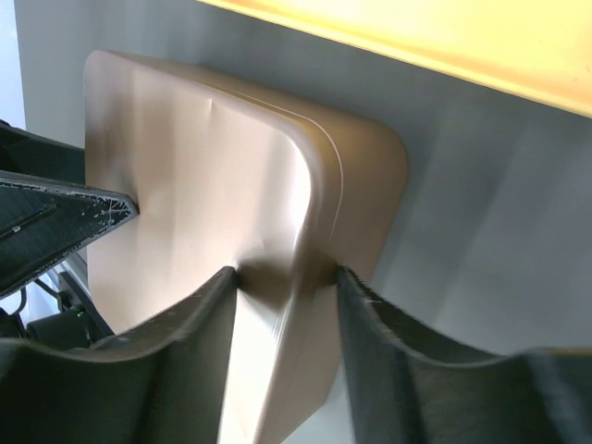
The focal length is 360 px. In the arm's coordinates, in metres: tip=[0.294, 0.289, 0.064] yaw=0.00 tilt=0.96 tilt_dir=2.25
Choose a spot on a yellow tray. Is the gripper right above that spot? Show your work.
Yellow tray: at (527, 48)
Going straight down, the gripper lands at: (286, 274)
Error right in the image: about 0.070 m
Error up in the image: about 0.084 m
Image right, in the arm's axes = (cos(yaw), sin(yaw)) = (cos(0.00), sin(0.00)) = (1.000, 0.000)
Image up, in the arm's axes = (-sin(yaw), cos(yaw)) = (0.000, 1.000)
Move = error right * image right + error up * image up = 0.070 * (1.000, 0.000) + 0.084 * (0.000, 1.000) = (0.070, 0.084) m
Target = tip + move = (0.294, 0.289) + (0.070, 0.084) = (0.364, 0.373) m
Distance to move = sqrt(0.070^2 + 0.084^2) = 0.109 m
Lined up (within 0.02 m)? 0.109 >= 0.02, so no
